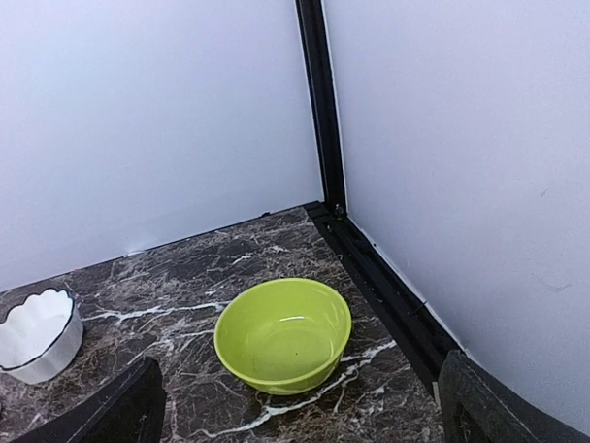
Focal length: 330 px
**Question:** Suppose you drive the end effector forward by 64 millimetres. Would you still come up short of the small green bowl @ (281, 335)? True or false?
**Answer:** true

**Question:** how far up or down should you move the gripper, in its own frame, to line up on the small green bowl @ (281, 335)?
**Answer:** 145 millimetres down

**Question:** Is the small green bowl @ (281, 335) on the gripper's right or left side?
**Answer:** left

